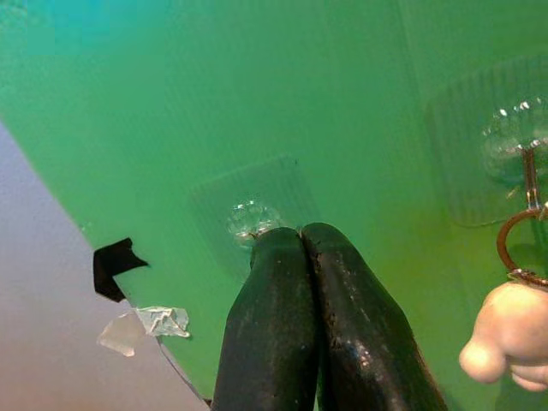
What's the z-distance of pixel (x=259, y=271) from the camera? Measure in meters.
0.069 m

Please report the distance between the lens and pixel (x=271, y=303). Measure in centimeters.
6.1 cm

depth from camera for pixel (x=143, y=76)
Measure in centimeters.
12.5 cm

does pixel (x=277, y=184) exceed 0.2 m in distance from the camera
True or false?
false

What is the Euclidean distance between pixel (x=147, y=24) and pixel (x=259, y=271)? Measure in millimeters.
94 mm

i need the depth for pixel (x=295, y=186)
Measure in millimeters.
143 mm

